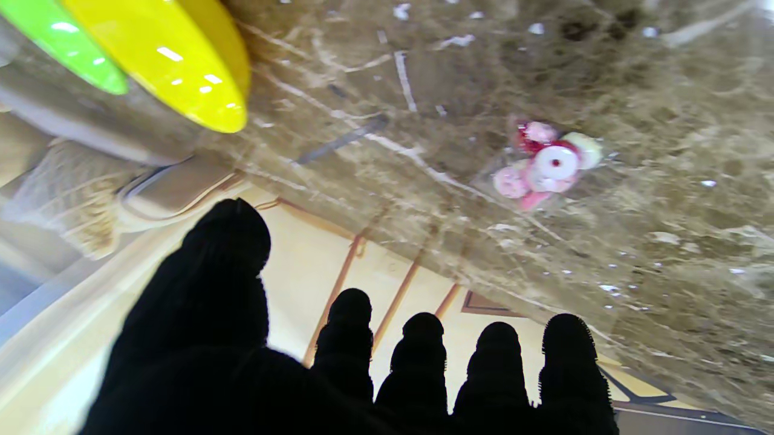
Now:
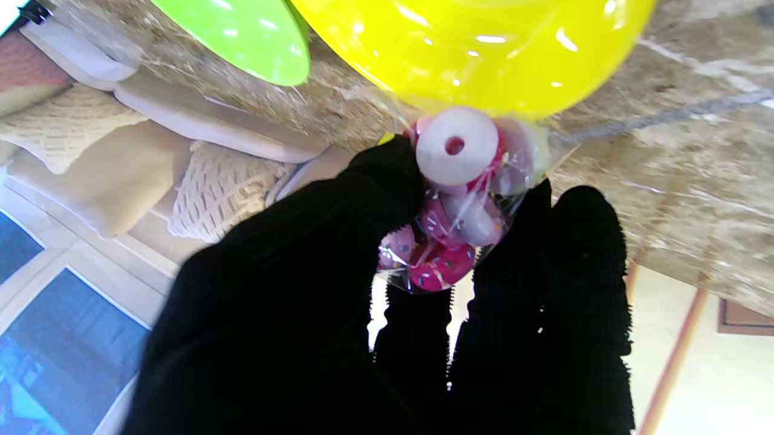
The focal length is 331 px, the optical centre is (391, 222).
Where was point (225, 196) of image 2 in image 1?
[75, 187]
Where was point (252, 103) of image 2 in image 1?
[118, 108]
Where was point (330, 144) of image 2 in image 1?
[192, 154]
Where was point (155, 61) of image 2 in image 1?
[27, 59]
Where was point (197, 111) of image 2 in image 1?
[65, 110]
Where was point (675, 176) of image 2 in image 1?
[370, 182]
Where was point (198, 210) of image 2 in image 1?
[43, 197]
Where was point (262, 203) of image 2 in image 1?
[112, 196]
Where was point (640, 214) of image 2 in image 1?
[378, 214]
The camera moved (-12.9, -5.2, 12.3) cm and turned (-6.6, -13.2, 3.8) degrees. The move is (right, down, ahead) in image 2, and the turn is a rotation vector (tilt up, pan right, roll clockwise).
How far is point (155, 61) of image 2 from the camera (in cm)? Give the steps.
Same point in image 1: (27, 59)
Lens distortion: too large to triangulate
Depth by eye ≈ 55.4 cm
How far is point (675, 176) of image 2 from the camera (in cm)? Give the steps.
Same point in image 1: (370, 182)
Lens distortion: small
Corrected for the turn = (370, 182) rotated by (6.6, 13.2, -3.8) degrees = (443, 141)
Disparity in x = 443 - 675 = -232 px
Pixels from centre = 443 - 391 = 52 px
Depth = (focal length * move right - pixels from centre * move ahead) / disparity = (331 * (-12.9) - 52 * 12.3) / (-232) = (-4269.9 - 639.6) / (-232) = -4909.5 / (-232) = 21.2 cm
